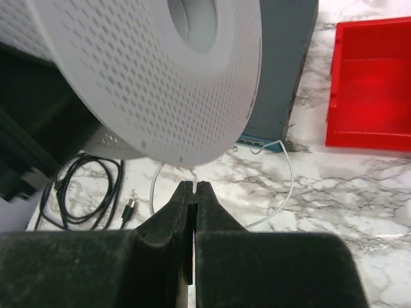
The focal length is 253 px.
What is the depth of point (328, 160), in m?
0.40
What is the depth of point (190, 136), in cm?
15.5
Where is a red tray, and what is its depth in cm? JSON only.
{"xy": [369, 83], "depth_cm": 40.4}
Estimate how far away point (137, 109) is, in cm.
12.4
